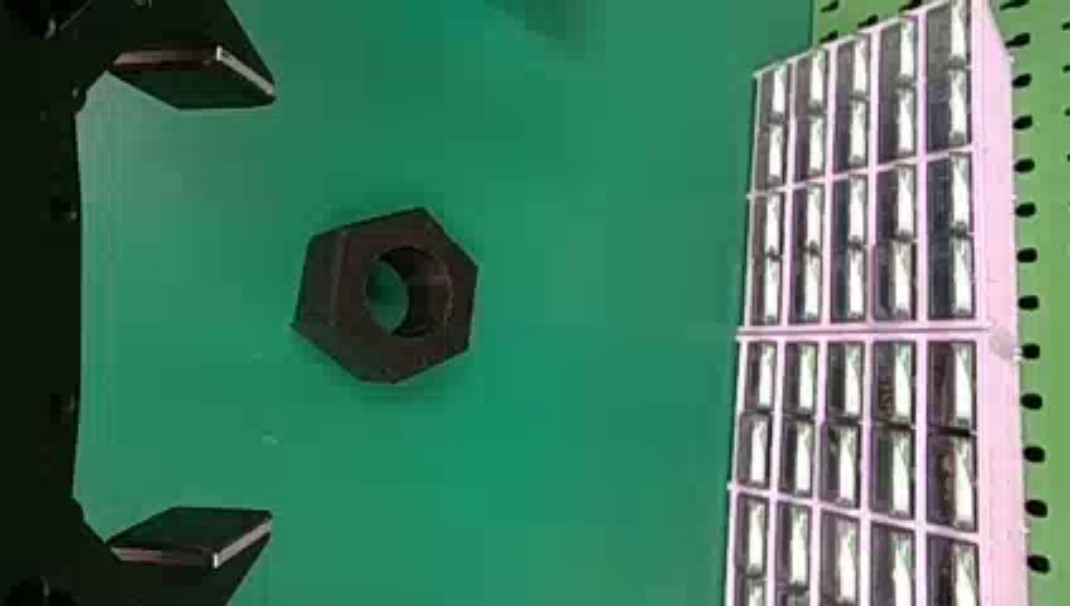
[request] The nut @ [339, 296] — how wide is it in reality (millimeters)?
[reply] 95 millimeters
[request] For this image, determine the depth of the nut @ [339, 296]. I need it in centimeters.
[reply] 26.6 centimeters
